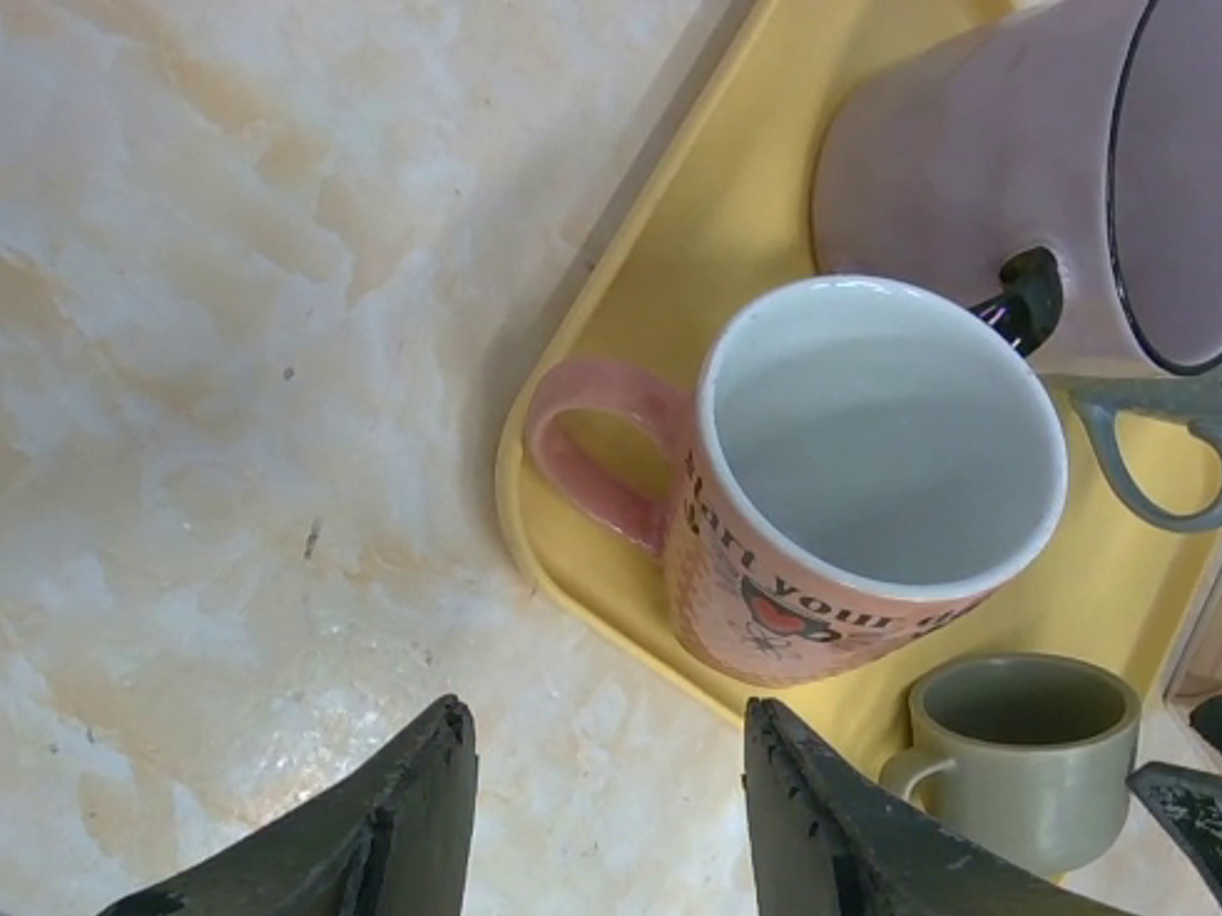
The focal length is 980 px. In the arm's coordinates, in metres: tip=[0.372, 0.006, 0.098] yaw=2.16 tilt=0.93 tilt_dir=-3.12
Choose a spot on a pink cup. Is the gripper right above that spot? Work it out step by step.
Pink cup: pixel (867, 449)
Going straight down, the gripper lands at: (398, 647)
Gap right in the picture ≈ 0.093 m
Gap up in the picture ≈ 0.044 m
Picture right, in the arm's axes = (cos(yaw), sin(yaw)) = (cos(2.16), sin(2.16)) = (-0.556, 0.831)
Picture up, in the arm's axes = (-sin(yaw), cos(yaw)) = (-0.831, -0.556)
Move = gap right × picture right + gap up × picture up = 0.093 × (-0.556, 0.831) + 0.044 × (-0.831, -0.556) = (-0.088, 0.053) m
Target = tip + move = (0.372, 0.006) + (-0.088, 0.053) = (0.284, 0.059) m
Distance to move = √((-0.088)² + 0.053²) = 0.103 m
Lined up (within 0.02 m)? 0.103 ≥ 0.02, so no
